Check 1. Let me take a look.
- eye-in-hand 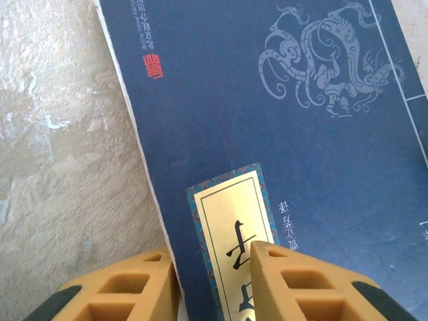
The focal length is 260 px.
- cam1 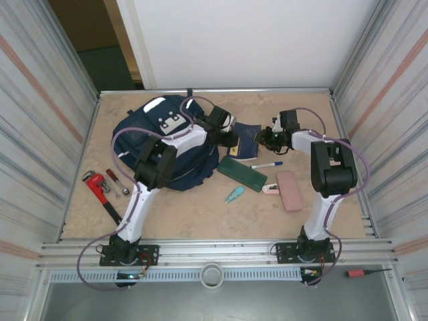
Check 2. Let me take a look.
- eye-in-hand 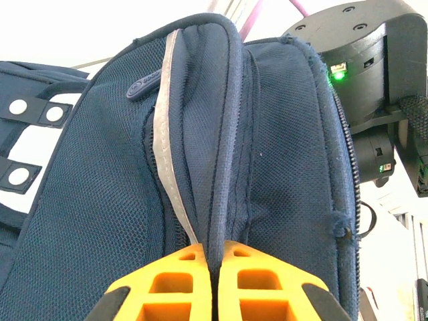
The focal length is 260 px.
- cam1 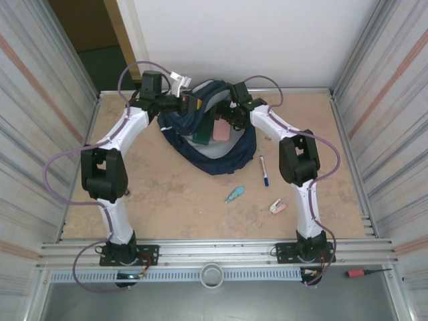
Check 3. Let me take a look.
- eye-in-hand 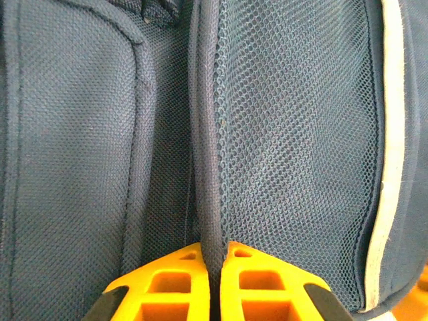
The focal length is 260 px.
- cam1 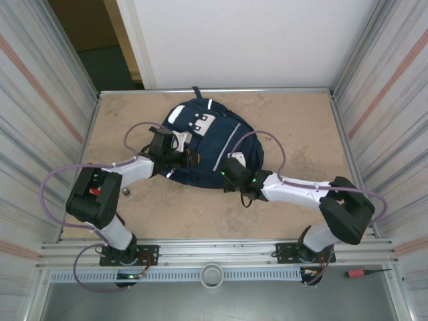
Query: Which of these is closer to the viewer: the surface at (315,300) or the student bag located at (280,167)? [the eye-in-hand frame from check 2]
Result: surface at (315,300)
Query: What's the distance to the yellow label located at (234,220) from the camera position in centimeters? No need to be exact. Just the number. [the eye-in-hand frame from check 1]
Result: 8
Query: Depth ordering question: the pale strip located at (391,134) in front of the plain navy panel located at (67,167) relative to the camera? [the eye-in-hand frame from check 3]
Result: no
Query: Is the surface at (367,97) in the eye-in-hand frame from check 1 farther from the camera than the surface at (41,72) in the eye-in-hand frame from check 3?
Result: yes
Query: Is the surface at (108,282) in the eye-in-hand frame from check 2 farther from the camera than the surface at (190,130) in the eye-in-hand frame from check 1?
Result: yes
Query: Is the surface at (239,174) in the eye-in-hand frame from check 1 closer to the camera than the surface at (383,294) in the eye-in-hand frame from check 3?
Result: yes
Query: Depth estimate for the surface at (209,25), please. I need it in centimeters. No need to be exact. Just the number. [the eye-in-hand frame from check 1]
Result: 9
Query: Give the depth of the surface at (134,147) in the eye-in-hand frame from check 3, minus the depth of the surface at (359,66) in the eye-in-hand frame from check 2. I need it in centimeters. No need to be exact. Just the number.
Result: -4
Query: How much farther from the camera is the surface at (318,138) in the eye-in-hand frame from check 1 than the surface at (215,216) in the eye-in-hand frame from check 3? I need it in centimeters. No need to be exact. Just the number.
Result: 3
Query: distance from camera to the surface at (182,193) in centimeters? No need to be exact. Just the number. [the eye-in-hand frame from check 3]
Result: 10
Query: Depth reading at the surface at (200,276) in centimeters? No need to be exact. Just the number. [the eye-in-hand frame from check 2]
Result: 7
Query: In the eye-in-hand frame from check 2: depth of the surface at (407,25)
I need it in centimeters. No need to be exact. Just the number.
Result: 13
